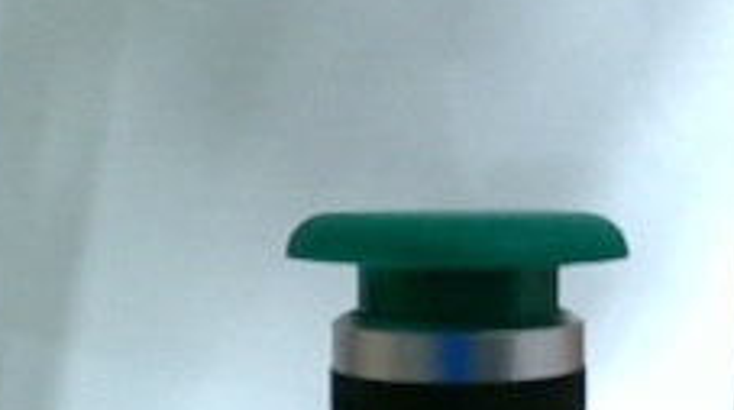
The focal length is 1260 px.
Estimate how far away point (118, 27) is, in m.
0.257
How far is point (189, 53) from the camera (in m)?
0.258
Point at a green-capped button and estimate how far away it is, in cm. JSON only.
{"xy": [434, 269], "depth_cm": 13.3}
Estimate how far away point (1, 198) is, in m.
0.254
